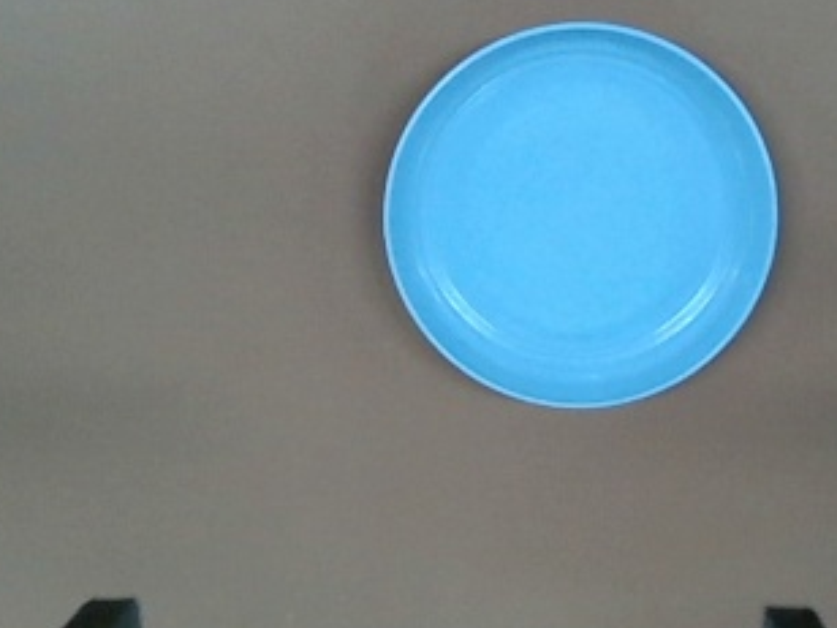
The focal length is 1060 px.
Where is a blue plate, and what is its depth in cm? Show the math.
Pixel: (582, 197)
Endpoints: (387, 214), (775, 214)
Size in the image = 775 - 387 = 388 px
Real size: about 19.8 cm
Depth = focal length * real size / size in the image = 1060 * 19.8 / 388 = 54.1 cm
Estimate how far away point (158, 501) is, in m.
0.59
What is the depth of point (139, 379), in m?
0.58
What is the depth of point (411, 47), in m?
0.54
